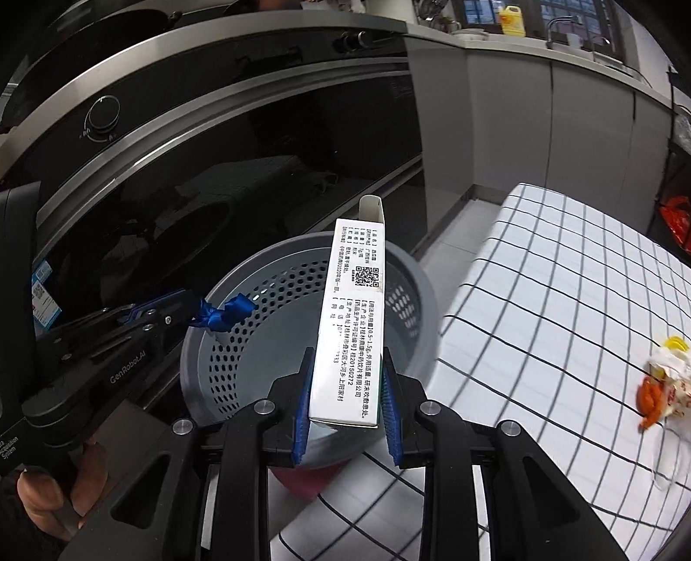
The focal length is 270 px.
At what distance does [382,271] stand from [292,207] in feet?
1.198

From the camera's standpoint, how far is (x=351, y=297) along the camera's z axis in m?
0.112

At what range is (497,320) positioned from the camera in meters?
0.216

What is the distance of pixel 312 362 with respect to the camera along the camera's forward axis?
102mm

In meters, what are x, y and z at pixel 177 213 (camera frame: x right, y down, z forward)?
(-0.224, -0.093, 0.301)

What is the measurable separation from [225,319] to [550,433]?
25.9 cm

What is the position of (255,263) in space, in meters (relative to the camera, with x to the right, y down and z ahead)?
(-0.116, -0.023, 0.332)

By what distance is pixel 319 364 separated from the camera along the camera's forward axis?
9.7 cm

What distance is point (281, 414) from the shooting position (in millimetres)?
74

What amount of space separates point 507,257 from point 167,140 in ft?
1.442

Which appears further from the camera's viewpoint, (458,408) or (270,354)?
(270,354)

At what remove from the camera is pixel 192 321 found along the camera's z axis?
0.176 m

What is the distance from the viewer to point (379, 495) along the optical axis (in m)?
0.135

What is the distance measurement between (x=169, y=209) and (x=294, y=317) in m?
0.241

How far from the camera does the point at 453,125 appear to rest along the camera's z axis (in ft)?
2.583

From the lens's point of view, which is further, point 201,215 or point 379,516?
point 201,215

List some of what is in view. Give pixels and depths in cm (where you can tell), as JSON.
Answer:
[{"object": "wrapper", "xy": [667, 390]}, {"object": "bin", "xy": [425, 312], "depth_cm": 20.9}, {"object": "carton", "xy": [351, 334], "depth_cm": 10.4}]

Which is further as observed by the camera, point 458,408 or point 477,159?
point 477,159
